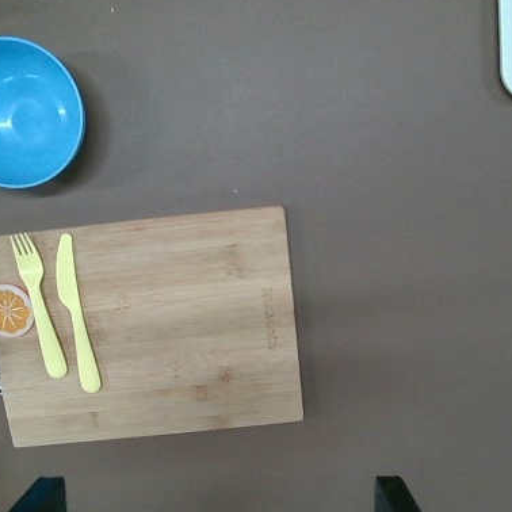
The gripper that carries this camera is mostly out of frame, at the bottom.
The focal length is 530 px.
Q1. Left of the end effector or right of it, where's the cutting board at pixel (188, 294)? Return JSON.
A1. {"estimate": "left"}

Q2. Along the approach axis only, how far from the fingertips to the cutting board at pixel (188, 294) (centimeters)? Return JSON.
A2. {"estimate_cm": 39.6}

